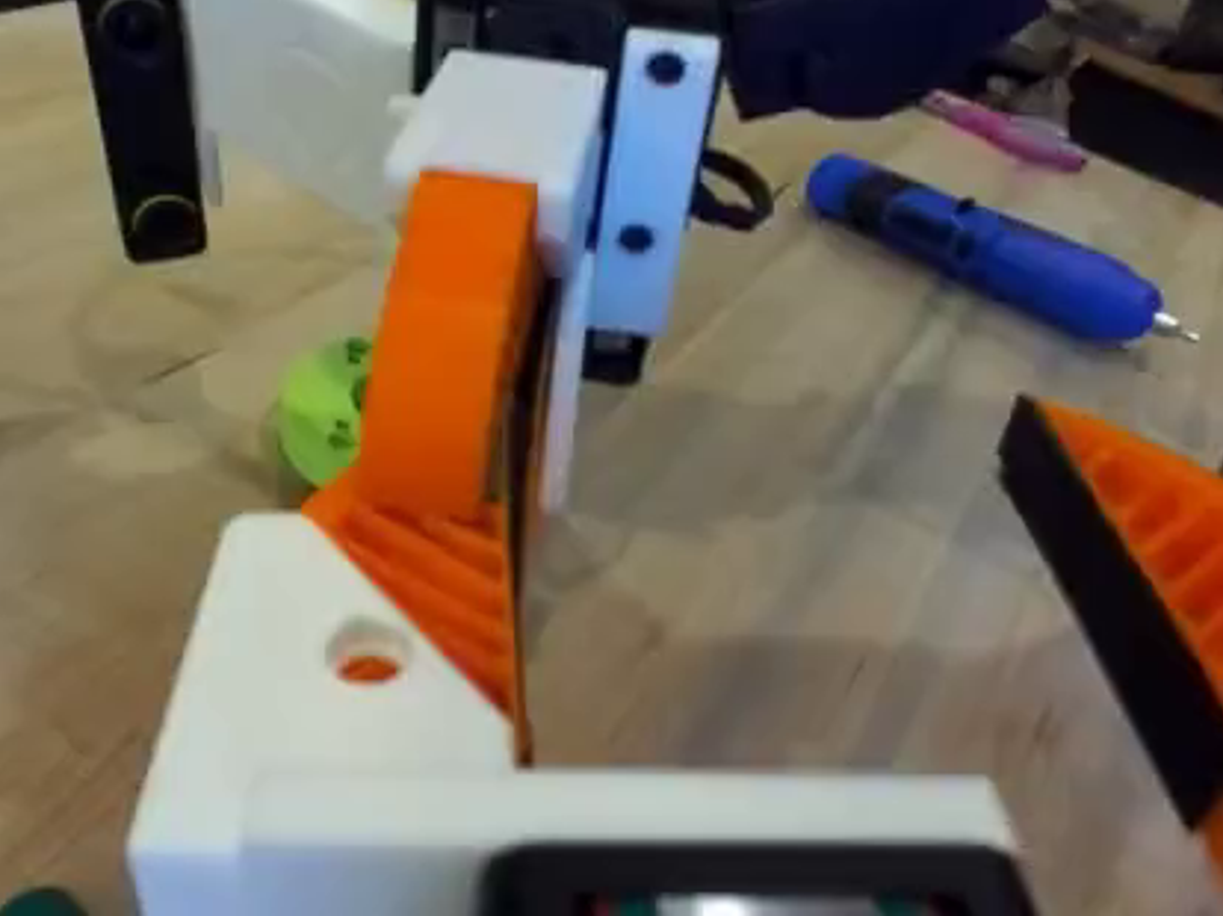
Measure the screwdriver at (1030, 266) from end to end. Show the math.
Actual span: about 24.3 cm
Opposite edges: (817, 168), (1192, 342)
Span in the image = sqrt((1192 - 817)^2 + (342 - 168)^2) = 413 px
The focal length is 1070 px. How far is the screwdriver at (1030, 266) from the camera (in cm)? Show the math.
Depth = focal length * actual span / span in the image = 1070 * 24.3 / 413 = 63.0 cm
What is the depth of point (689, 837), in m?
0.08
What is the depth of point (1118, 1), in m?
1.70
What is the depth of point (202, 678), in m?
0.10
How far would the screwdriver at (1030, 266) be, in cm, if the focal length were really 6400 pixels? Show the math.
Depth = focal length * actual span / span in the image = 6400 * 24.3 / 413 = 376.6 cm
